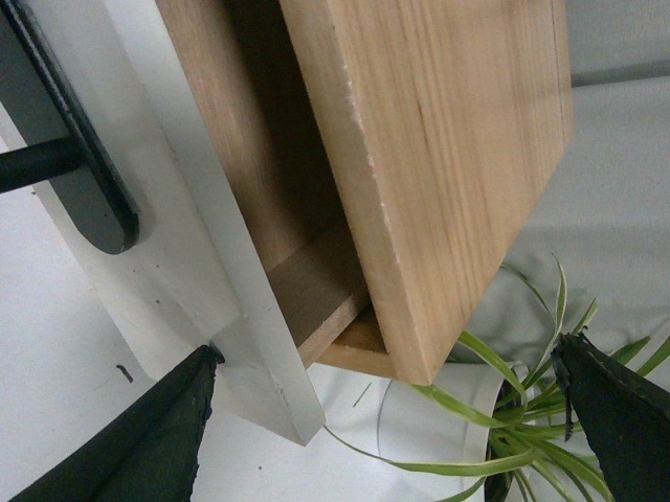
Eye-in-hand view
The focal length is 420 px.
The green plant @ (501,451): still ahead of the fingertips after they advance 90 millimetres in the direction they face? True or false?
True
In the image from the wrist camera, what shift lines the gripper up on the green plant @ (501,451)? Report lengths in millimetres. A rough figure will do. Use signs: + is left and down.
-146, 280
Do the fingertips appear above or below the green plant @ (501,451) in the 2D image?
Above
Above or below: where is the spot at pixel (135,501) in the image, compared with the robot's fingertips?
Below
